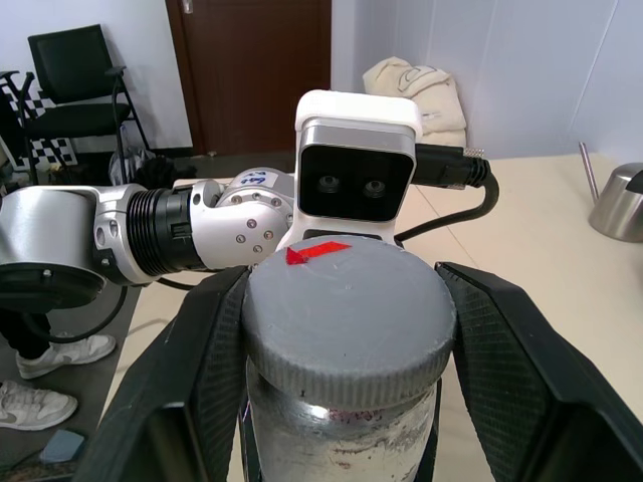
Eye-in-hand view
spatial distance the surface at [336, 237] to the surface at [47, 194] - 20.6 cm
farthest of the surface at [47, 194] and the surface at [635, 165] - the surface at [635, 165]
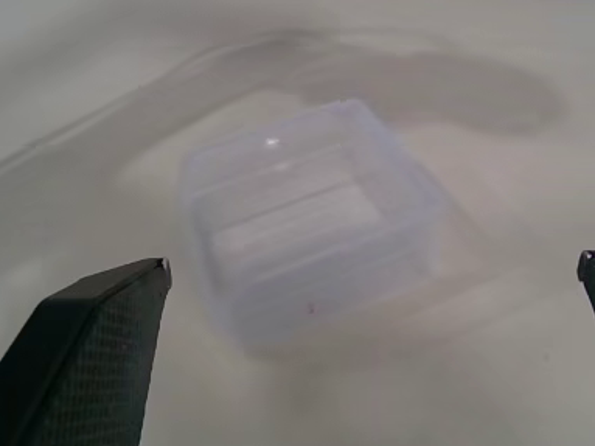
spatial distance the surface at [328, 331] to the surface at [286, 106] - 19.2 cm
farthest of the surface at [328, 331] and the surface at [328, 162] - the surface at [328, 162]
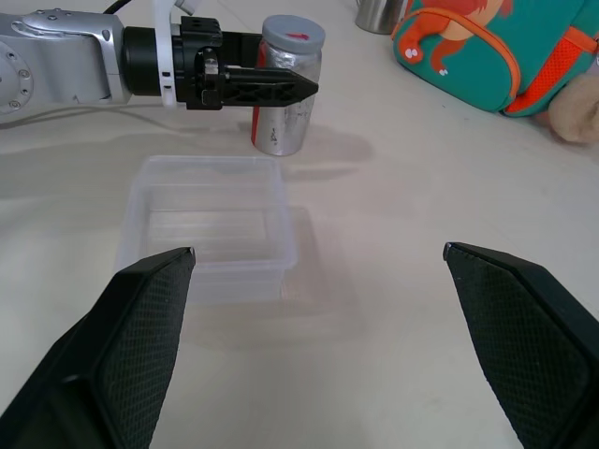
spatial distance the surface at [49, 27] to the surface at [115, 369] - 25.8 cm
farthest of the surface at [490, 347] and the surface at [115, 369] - the surface at [490, 347]
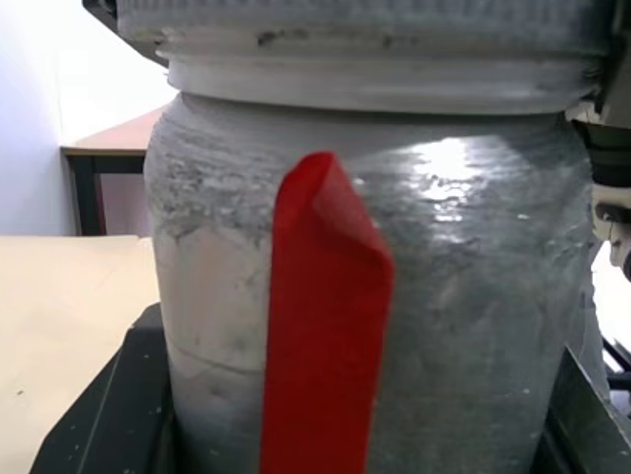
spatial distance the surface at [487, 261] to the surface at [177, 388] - 3.4 cm
